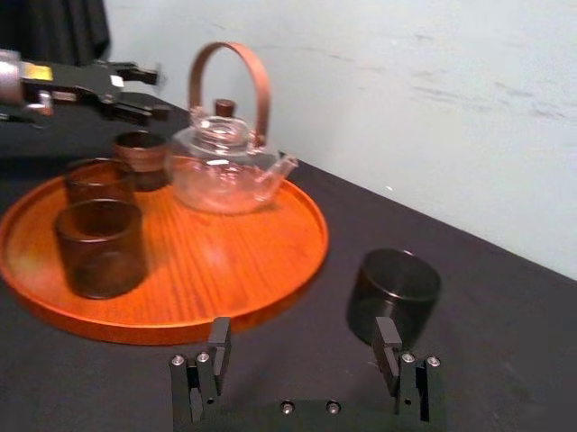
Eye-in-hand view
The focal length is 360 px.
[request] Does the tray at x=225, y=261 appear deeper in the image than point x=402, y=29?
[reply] No
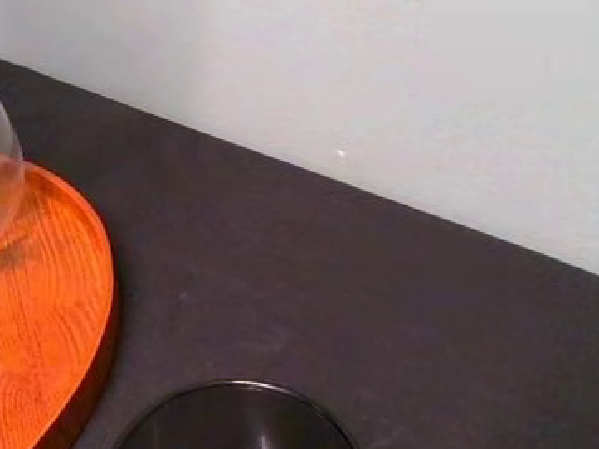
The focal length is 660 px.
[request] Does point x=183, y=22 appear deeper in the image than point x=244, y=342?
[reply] Yes
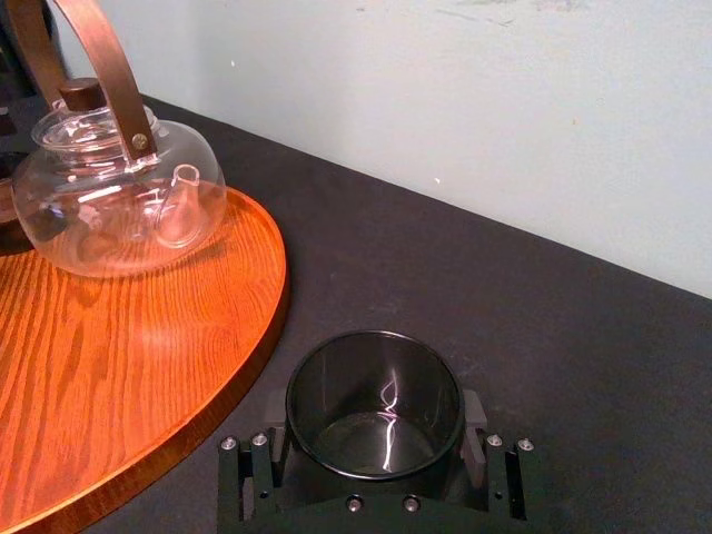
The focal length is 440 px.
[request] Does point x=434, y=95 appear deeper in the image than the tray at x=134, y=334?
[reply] Yes
